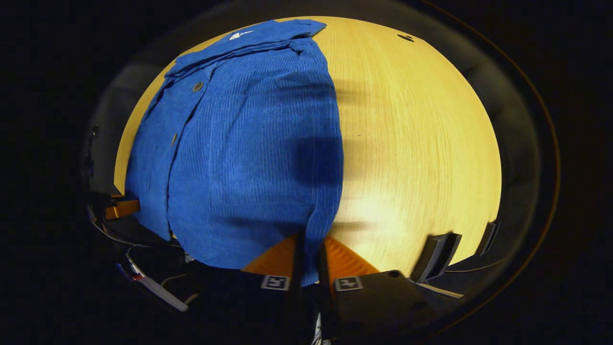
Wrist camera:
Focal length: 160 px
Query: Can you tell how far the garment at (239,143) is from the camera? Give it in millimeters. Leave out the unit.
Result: 140
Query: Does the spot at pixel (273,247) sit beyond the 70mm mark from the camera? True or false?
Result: true
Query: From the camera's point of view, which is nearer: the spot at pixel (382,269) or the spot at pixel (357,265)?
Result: spot at pixel (357,265)
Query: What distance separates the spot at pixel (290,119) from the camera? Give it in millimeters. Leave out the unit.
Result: 139
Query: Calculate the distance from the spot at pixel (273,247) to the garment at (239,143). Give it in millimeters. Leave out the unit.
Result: 115
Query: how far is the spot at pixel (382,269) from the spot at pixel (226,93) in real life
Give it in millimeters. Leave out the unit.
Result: 289
